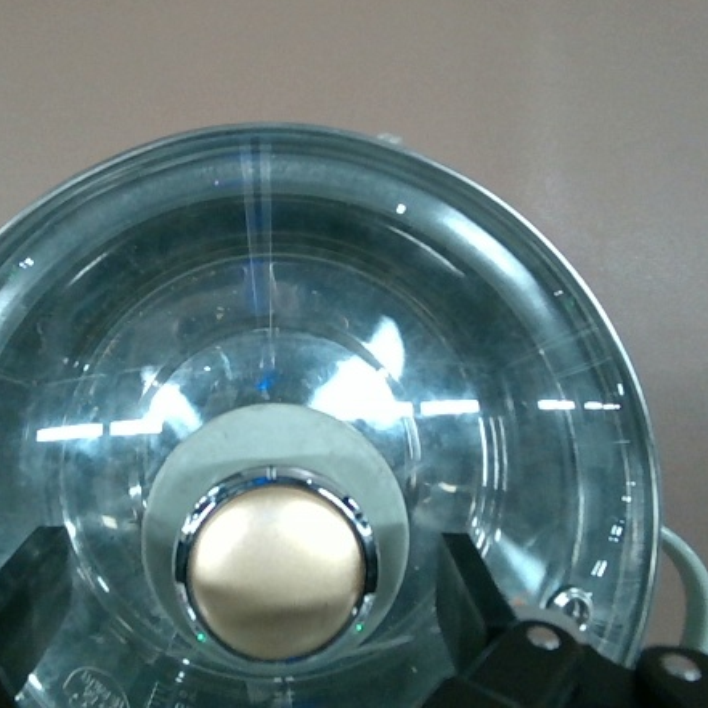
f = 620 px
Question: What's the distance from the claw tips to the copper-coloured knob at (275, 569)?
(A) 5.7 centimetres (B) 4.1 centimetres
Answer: (B)

